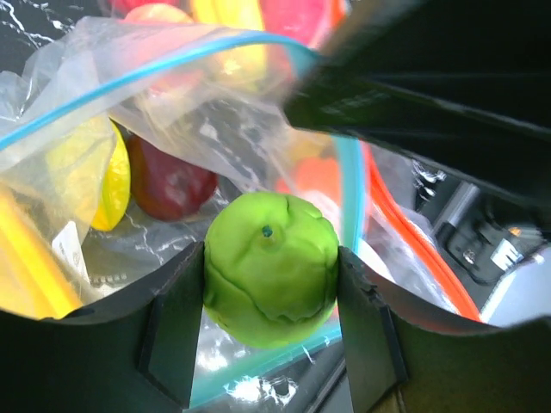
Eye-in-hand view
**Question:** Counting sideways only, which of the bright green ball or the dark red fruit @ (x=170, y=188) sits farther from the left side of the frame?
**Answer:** the bright green ball

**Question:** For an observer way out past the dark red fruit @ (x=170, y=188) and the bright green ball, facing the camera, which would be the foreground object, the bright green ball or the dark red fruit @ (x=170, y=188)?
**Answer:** the dark red fruit

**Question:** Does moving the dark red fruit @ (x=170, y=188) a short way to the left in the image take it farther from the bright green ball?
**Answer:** yes

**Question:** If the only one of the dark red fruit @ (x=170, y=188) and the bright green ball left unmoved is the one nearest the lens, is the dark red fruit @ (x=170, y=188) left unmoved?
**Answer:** no

